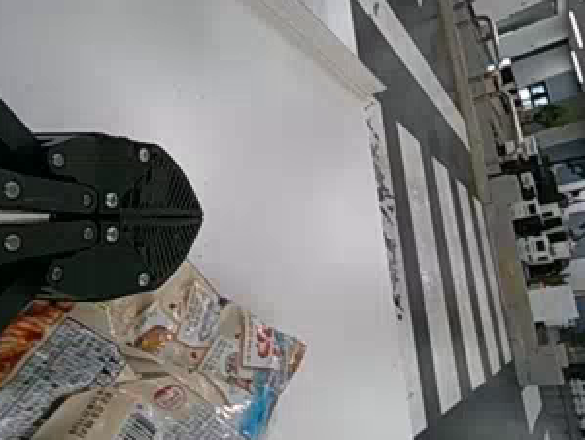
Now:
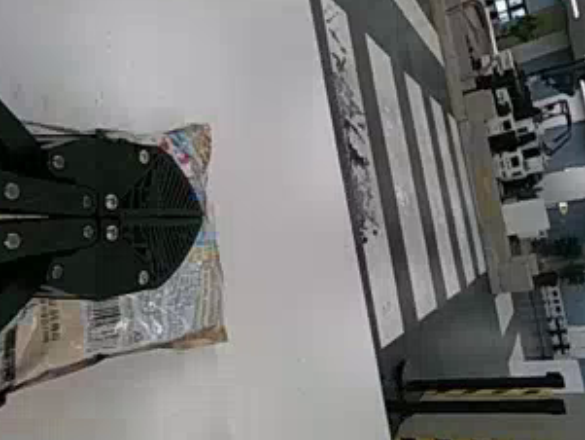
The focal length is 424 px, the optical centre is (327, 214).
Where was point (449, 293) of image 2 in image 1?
[474, 383]
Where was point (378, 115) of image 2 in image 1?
[406, 198]
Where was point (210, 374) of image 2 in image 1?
out of view
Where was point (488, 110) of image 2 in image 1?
[513, 193]
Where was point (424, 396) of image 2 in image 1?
out of view
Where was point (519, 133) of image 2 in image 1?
[545, 217]
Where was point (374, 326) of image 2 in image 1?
hidden
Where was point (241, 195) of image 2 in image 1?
[309, 324]
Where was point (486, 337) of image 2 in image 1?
[513, 435]
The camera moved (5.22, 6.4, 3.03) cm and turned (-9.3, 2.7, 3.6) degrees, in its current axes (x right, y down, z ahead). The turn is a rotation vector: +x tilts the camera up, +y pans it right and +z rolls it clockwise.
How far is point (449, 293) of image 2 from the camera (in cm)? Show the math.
Same point in image 1: (474, 383)
Lens distortion: small
Without the rotation = (474, 383) rotated by (9.3, -2.7, -3.6) degrees = (453, 297)
Shift in x = 453 - 449 = 4 px, too small to triangulate
Estimated depth ≈ 400.1 cm
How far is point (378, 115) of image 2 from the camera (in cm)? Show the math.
Same point in image 1: (406, 198)
Lens distortion: small
Without the rotation = (406, 198) rotated by (9.3, -2.7, -3.6) degrees = (384, 124)
Shift in y = 124 - 115 = 9 px, too small to triangulate
Estimated depth ≈ 317.9 cm
